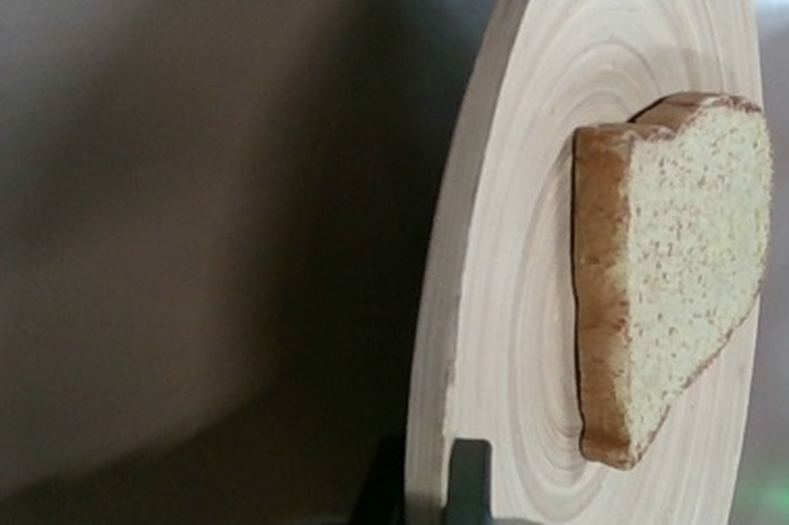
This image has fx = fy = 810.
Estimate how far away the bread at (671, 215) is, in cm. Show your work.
Actual size ≈ 10.7 cm
Edge pixels: (671, 94), (671, 409)
Apparent size = 409 - 94 = 315 px
Depth = focal length · actual size / apparent size = 810 · 10.7 / 315 = 27.5 cm
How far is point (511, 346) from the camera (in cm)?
21.2
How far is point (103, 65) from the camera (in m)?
0.157
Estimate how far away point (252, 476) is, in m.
0.189
